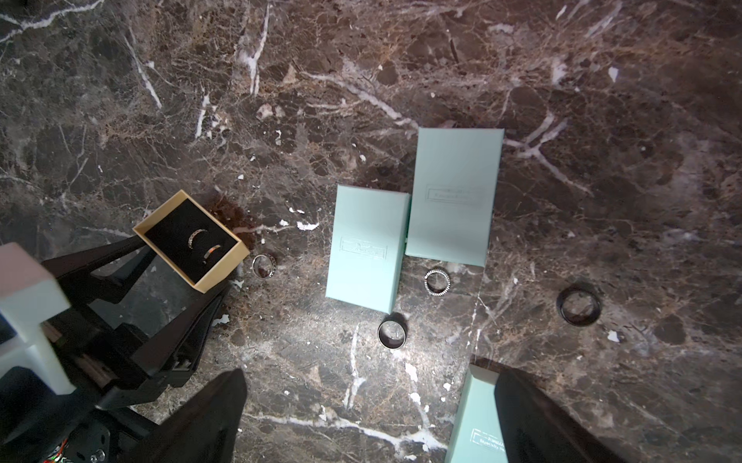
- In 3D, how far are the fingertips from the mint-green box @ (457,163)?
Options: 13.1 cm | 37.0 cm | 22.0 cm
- 13.1 cm
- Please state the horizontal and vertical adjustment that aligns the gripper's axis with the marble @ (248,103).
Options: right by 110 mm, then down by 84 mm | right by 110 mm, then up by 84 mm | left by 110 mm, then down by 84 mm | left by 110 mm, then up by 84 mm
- left by 110 mm, then up by 84 mm
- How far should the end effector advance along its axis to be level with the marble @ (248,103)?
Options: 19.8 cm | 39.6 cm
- 19.8 cm
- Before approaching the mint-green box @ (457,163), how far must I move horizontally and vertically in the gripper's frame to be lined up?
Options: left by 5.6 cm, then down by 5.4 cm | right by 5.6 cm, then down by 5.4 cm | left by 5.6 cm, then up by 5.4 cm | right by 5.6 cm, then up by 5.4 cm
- right by 5.6 cm, then up by 5.4 cm
